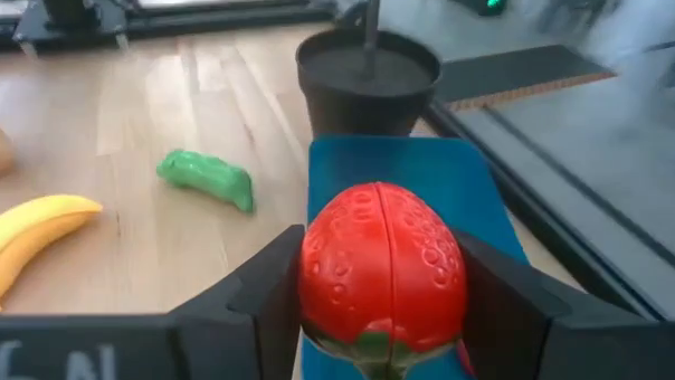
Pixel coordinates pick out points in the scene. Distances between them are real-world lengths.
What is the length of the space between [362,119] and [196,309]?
22.9 centimetres

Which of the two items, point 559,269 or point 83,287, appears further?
point 559,269

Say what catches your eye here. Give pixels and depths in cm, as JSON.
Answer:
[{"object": "red strawberry", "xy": [382, 283], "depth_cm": 7.9}]

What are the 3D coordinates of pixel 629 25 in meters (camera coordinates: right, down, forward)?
(2.519, -1.422, 3.121)

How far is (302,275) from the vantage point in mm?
88

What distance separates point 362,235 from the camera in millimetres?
86

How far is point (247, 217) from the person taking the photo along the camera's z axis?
304mm

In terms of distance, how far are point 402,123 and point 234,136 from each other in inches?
7.14

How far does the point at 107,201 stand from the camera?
0.992 feet

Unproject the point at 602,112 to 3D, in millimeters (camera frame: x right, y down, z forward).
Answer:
(1588, -466, 2166)

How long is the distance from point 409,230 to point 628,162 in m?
2.30

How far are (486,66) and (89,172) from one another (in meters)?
2.57

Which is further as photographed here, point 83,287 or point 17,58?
point 17,58

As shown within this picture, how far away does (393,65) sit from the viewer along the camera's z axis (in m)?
0.32

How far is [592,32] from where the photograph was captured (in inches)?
117.04

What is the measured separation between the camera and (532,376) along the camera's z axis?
2.49 inches

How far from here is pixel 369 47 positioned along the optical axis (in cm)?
28.9

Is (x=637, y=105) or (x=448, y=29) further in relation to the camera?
(x=448, y=29)
